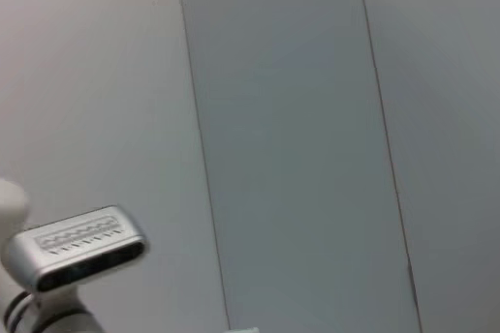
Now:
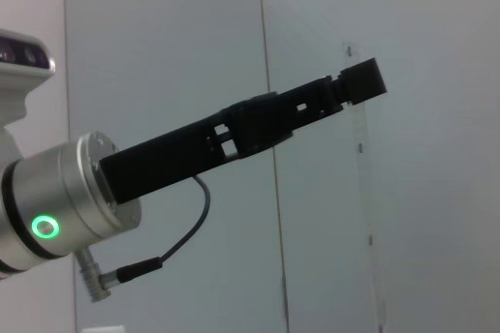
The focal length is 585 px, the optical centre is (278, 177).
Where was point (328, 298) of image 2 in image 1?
[456, 284]
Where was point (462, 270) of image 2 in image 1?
out of view
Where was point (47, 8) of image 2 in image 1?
[169, 21]
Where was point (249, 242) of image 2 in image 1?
[372, 230]
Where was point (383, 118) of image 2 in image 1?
[497, 99]
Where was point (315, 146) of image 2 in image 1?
[429, 133]
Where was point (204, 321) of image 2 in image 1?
[338, 306]
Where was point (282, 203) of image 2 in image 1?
[401, 191]
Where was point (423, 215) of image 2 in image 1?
out of view
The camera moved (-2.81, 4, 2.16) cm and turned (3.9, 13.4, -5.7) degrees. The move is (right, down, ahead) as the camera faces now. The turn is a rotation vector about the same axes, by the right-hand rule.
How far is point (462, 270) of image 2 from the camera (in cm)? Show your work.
Match in image 1: out of view, so can't triangulate
Depth by eye ≈ 55.2 cm
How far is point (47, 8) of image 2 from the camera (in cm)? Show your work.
Match in image 1: (169, 21)
Lens distortion: small
Corrected for the turn = (169, 21) rotated by (-3.9, -13.4, 5.7) degrees = (37, 36)
Disparity in y = 36 − 8 = 28 px
Pixels from centre = 36 − 177 = -141 px
Depth = (focal length × move down − pixels from centre × move ahead) ÷ disparity = (585 × 4 − (-141) × 2.16) ÷ 28 = (2340 − (-304.56)) ÷ 28 = 2644.56 ÷ 28 = 94.4 cm
